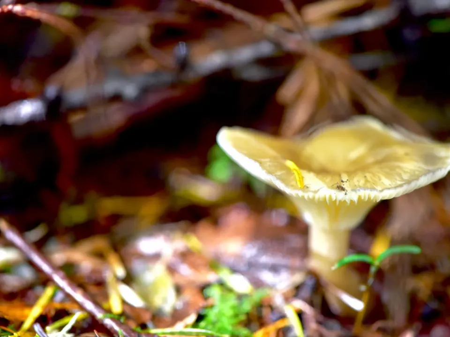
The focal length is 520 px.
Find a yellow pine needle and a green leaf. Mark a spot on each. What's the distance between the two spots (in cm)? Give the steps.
Yellow pine needle: pixel (114, 294), depth ≈ 13.7 cm
Green leaf: pixel (397, 251), depth ≈ 12.6 cm
Offset in the image plane ≈ 7.2 cm
Depth offset = 13.7 - 12.6 = 1.1 cm
Total distance = sqrt(offset in the image plane^2 + depth offset^2) = sqrt(7.2^2 + 1.1^2) = 7.3 cm
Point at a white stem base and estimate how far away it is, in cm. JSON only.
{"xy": [333, 244], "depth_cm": 14.1}
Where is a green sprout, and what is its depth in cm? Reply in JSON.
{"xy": [373, 271], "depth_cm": 12.5}
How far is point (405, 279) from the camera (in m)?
0.147
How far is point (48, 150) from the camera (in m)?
0.189
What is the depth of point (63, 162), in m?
0.191
